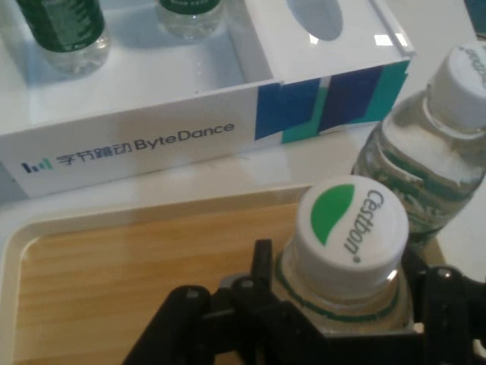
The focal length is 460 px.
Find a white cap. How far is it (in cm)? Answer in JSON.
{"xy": [351, 231], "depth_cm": 14.1}
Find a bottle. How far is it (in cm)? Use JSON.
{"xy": [426, 151], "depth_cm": 20.0}
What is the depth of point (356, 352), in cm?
10.9
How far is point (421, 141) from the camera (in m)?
0.200
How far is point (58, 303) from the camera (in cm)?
31.0
